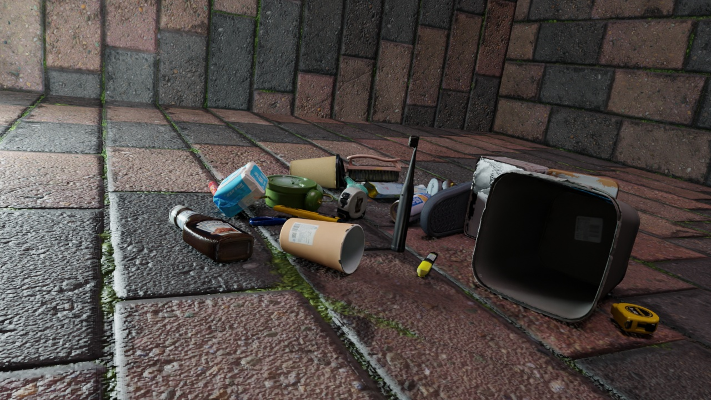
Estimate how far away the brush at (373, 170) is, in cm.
134.2
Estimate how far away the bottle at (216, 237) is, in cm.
83.6
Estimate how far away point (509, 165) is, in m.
0.945
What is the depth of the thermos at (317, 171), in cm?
131.4
